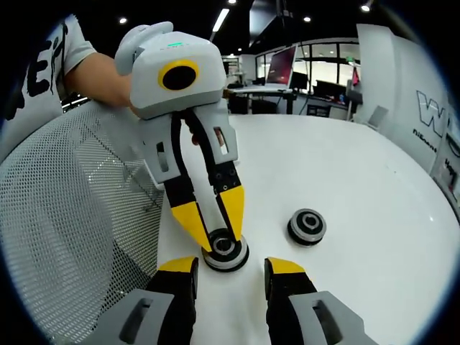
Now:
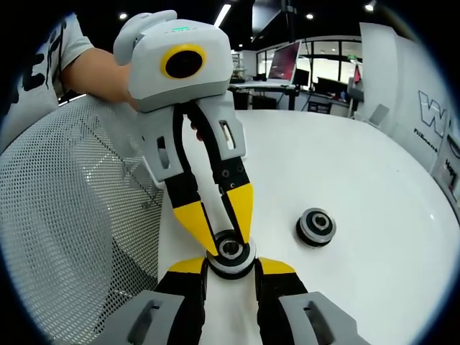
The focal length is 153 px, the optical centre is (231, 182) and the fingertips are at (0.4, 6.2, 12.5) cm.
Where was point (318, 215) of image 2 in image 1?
[308, 215]
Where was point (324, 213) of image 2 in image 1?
[314, 213]
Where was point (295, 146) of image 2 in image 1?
[289, 150]
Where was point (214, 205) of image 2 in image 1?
[209, 205]
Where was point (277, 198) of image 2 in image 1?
[270, 199]
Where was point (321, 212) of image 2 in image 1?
[312, 212]
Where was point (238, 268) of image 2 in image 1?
[231, 263]
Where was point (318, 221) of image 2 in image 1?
[308, 221]
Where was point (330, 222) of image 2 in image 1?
[320, 222]
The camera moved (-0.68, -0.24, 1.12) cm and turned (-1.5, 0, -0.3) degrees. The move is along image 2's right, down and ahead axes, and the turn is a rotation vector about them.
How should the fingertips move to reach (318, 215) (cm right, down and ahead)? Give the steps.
Match in image 1: (308, 215)
Lens distortion: too large to triangulate
Depth ~ 13.6 cm
Right of the camera ~ 8.9 cm
Down from the camera ~ 3.3 cm
From the fingertips = (right, down, depth) - fingertips = (8.9, 3.3, 13.6) - (0.4, 6.2, 12.5) = (8.5, -2.9, 1.1) cm
Would closing now pinch that exact spot? no
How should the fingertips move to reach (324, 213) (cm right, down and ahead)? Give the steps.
Match in image 1: (314, 213)
Lens distortion: too large to triangulate
Depth ~ 14.1 cm
Right of the camera ~ 10.1 cm
Down from the camera ~ 3.3 cm
From the fingertips = (right, down, depth) - fingertips = (10.1, 3.3, 14.1) - (0.4, 6.2, 12.5) = (9.7, -2.9, 1.6) cm
Would closing now pinch that exact spot? no
